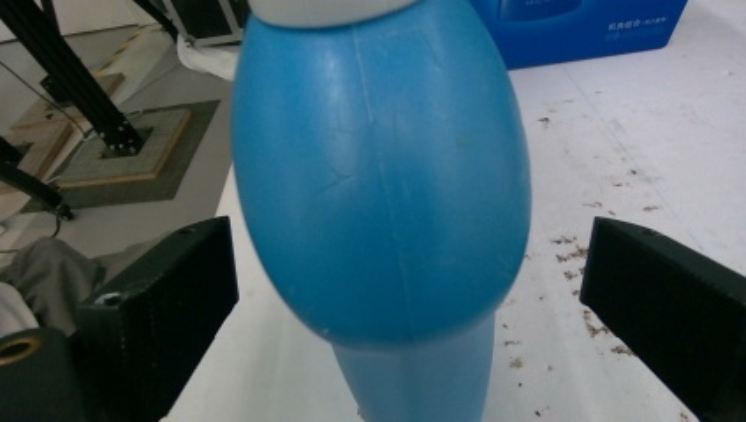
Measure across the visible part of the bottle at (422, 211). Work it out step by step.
Physical span: about 4.5 cm
Opposite edges: (243, 211), (530, 211)
Span in pixels = 530 - 243 = 287 px
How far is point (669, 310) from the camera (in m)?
0.073
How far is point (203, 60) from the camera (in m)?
1.819
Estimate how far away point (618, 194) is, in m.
0.241
